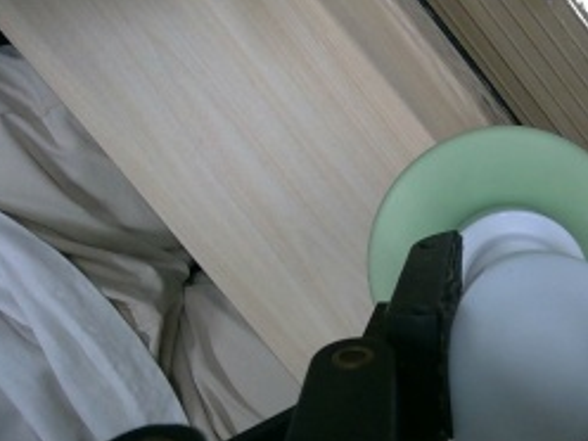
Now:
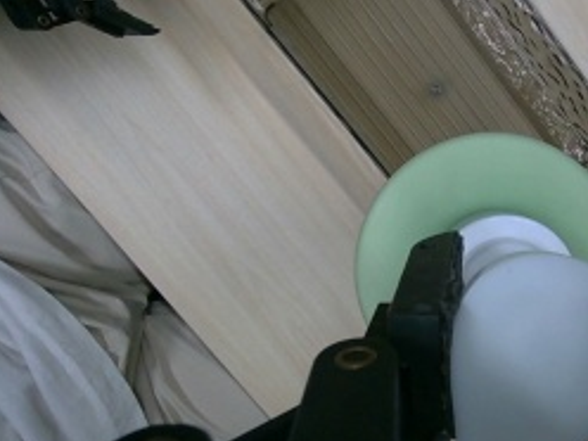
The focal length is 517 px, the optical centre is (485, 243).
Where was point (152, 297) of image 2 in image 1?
[193, 265]
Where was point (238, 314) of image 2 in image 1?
[289, 287]
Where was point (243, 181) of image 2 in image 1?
[293, 114]
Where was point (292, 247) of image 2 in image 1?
[356, 202]
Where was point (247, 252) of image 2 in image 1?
[299, 207]
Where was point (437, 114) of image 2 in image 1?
[547, 21]
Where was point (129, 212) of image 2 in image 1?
[153, 155]
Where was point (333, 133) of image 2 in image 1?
[408, 49]
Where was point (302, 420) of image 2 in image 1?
on the gripper
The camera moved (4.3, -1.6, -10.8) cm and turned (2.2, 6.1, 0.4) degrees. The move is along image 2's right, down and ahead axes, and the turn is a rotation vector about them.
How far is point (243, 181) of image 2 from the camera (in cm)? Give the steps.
Match in image 1: (293, 114)
Lens distortion: small
Without the rotation = (293, 114) rotated by (-2.2, -6.1, -0.4) degrees = (229, 131)
Parallax in y = 131 − 181 = -50 px
Pixels from centre = 131 − 243 = -112 px
Depth = (focal length × move down − pixels from centre × move ahead) ÷ parallax = (517 × (-1.6) − (-112) × (-10.8)) ÷ (-50) = (-827.2 − 1209.6) ÷ (-50) = -2036.8 ÷ (-50) = 40.7 cm
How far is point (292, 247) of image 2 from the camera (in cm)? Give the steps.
Match in image 1: (356, 202)
Lens distortion: small
Without the rotation = (356, 202) rotated by (-2.2, -6.1, -0.4) degrees = (296, 222)
Parallax in y = 222 − 247 = -25 px
Pixels from centre = 222 − 243 = -21 px
Depth = (focal length × move down − pixels from centre × move ahead) ÷ parallax = (517 × (-1.6) − (-21) × (-10.8)) ÷ (-25) = (-827.2 − 226.8) ÷ (-25) = -1054 ÷ (-25) = 42.2 cm
